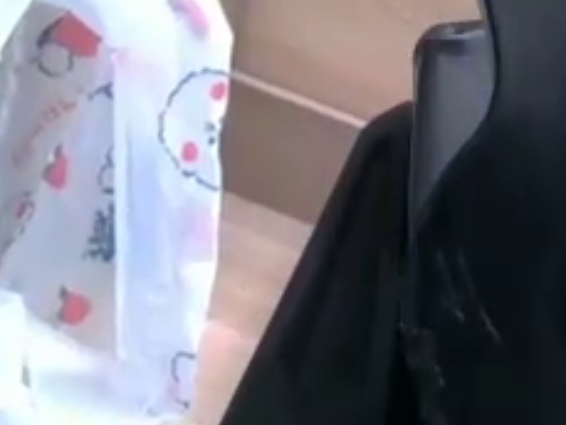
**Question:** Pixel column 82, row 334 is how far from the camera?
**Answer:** 56.4 centimetres

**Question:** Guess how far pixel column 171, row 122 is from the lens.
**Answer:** 49.2 centimetres

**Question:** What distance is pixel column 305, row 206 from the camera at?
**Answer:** 89.3 centimetres

